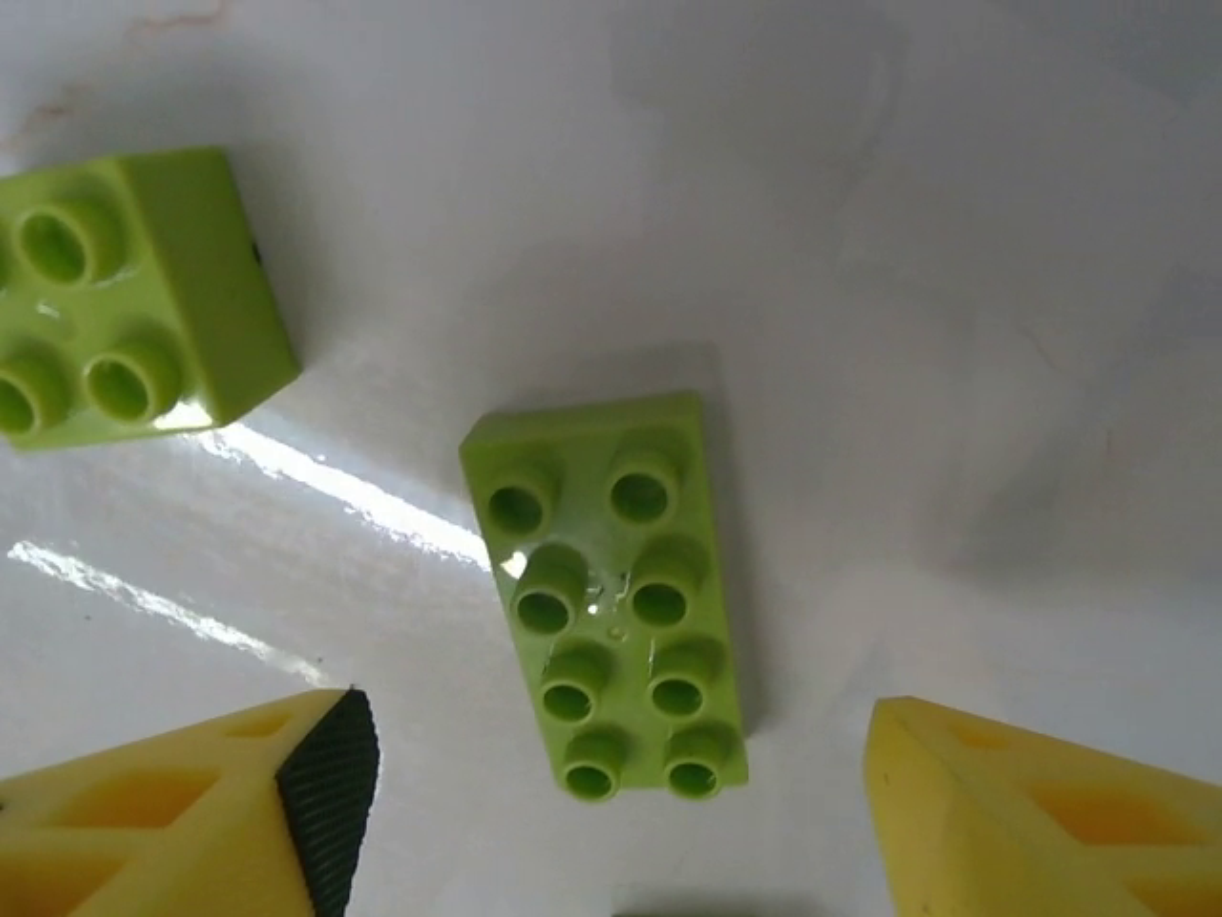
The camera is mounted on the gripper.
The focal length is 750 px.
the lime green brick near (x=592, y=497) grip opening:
3 cm
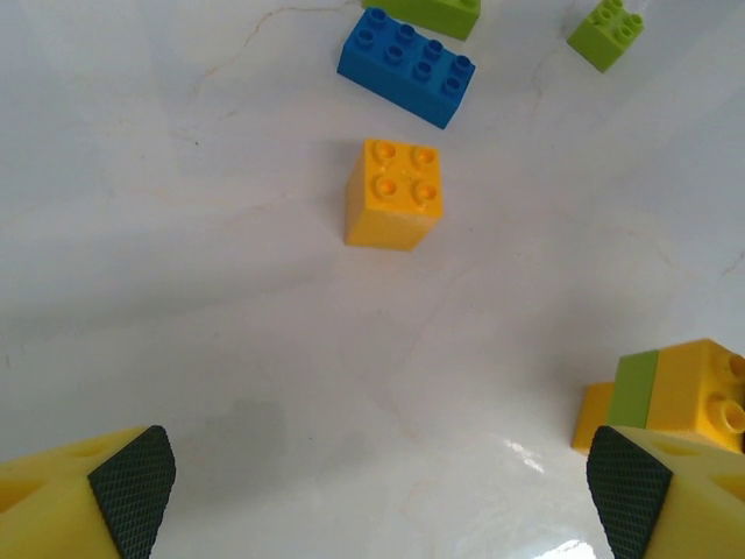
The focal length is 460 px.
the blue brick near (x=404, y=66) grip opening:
4 cm
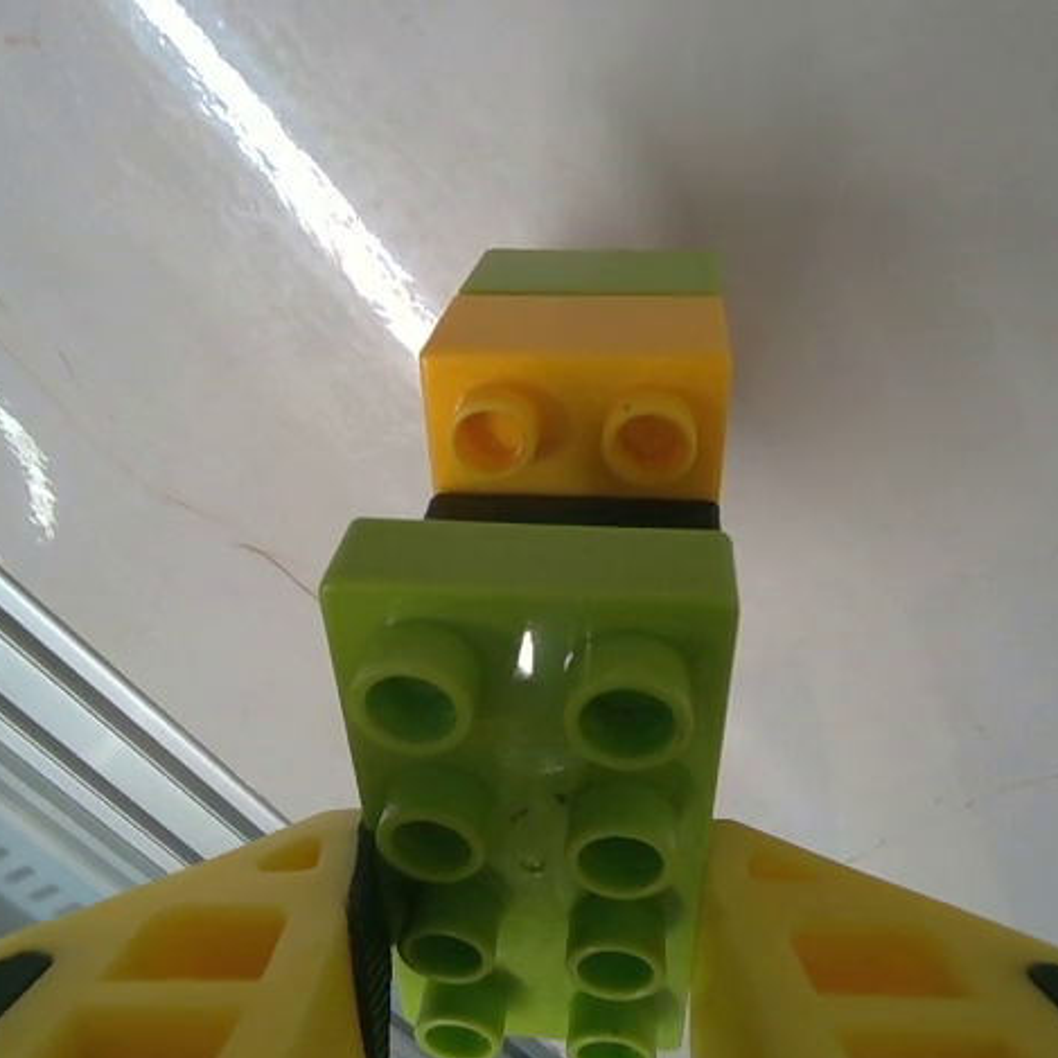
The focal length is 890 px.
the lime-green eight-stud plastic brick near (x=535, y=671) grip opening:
3 cm
